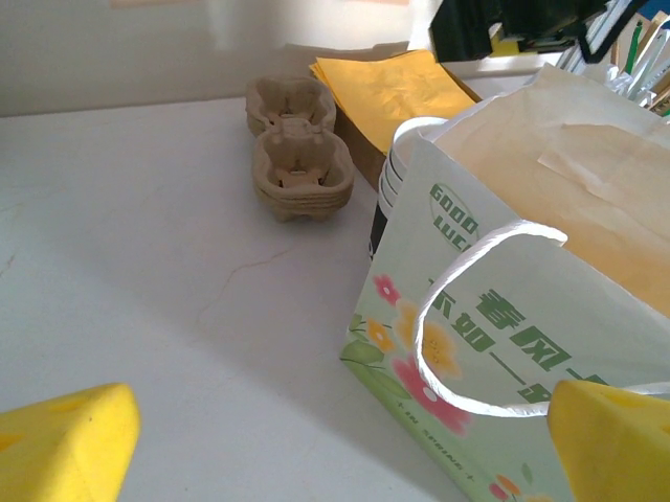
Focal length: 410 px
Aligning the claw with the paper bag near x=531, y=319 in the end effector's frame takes 8.1 centimetres to the right and 3.0 centimetres down.
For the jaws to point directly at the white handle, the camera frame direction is up.
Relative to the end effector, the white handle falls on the right.
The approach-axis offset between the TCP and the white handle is 4.8 centimetres.
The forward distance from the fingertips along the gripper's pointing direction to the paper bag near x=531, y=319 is 7.6 centimetres.
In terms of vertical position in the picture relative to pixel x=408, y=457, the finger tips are further up.
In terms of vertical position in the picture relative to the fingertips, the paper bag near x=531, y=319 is further up.
